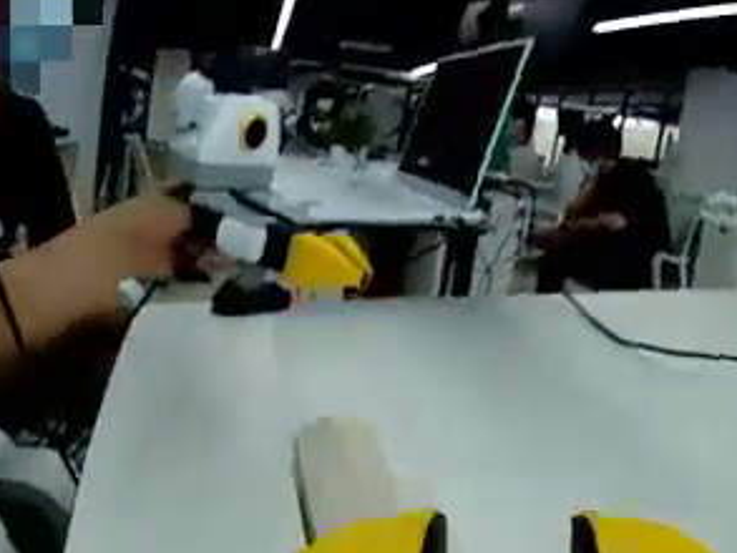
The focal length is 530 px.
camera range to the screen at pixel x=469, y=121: 0.75 meters
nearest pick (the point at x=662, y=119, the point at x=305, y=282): the point at x=305, y=282
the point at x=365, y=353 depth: 0.54 meters
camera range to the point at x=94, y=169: 4.99 meters
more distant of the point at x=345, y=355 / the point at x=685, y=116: the point at x=685, y=116
